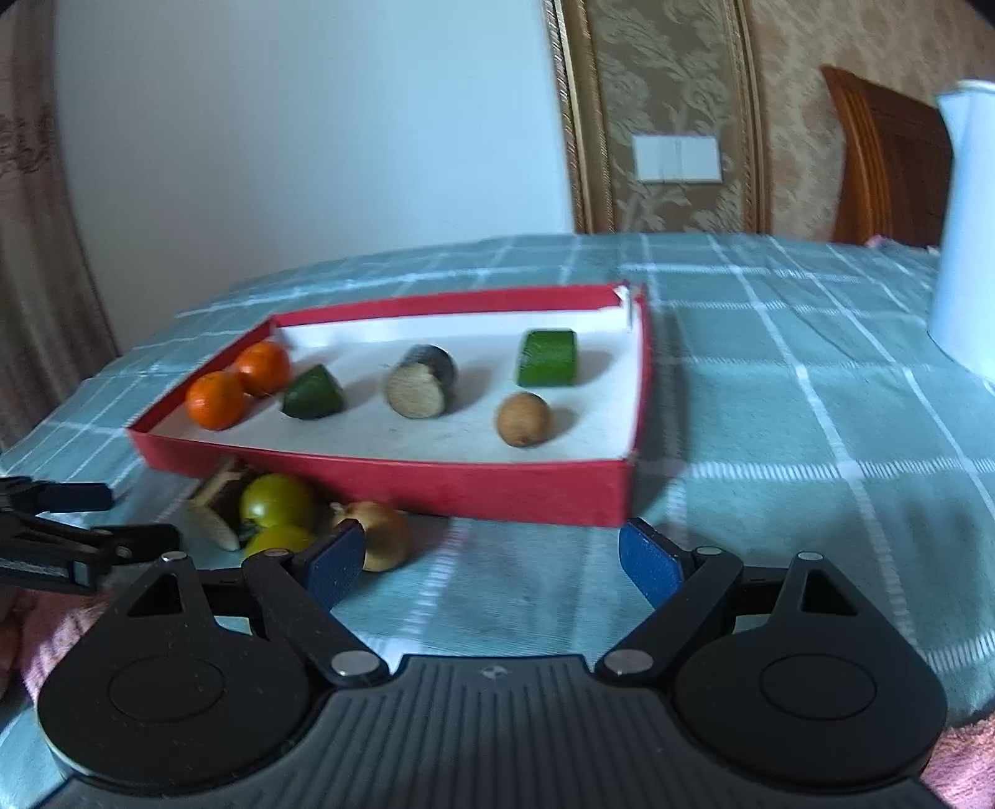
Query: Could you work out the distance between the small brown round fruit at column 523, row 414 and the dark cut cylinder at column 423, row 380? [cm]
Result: 6.1
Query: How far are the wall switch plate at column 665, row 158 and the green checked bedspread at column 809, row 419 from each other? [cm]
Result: 71.3
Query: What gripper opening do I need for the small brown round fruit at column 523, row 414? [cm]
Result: 2.6
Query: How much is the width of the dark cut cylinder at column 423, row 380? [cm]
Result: 3.6
